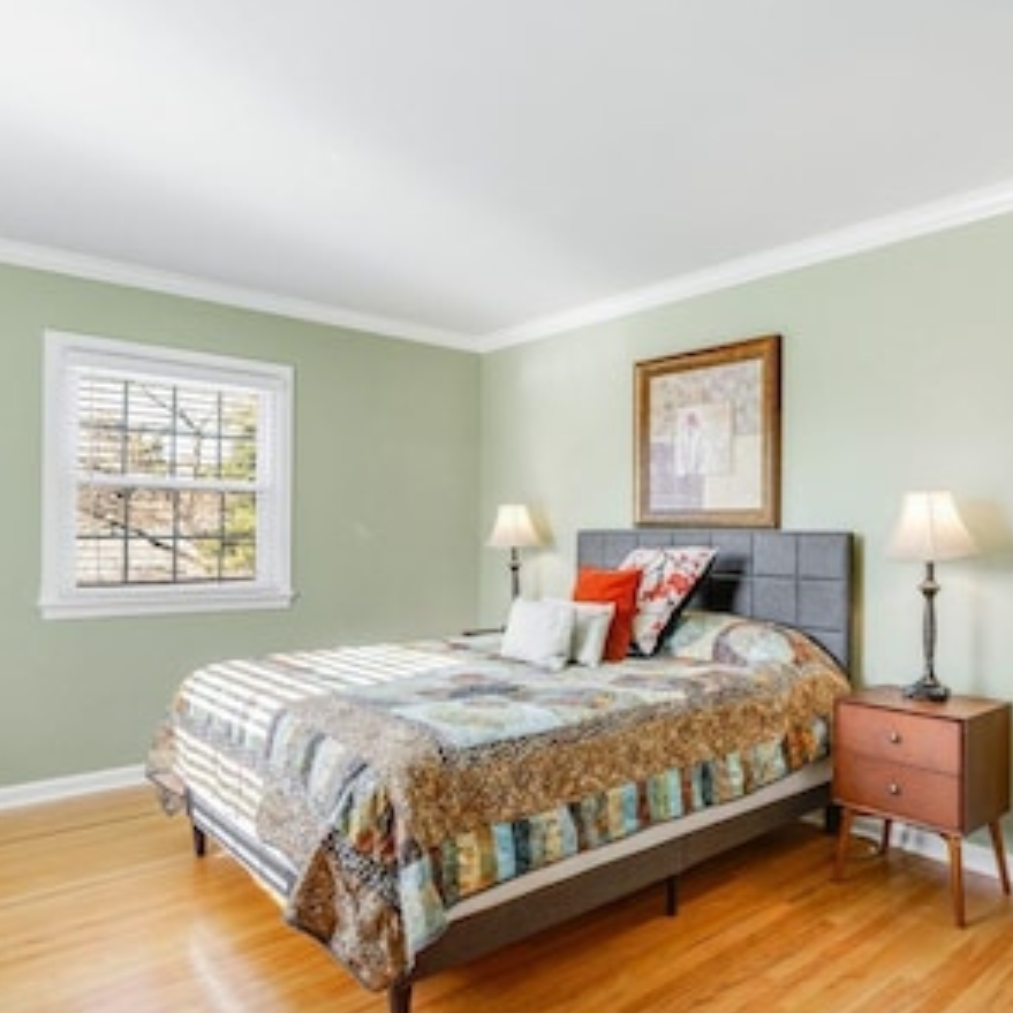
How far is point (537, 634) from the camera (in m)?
3.352
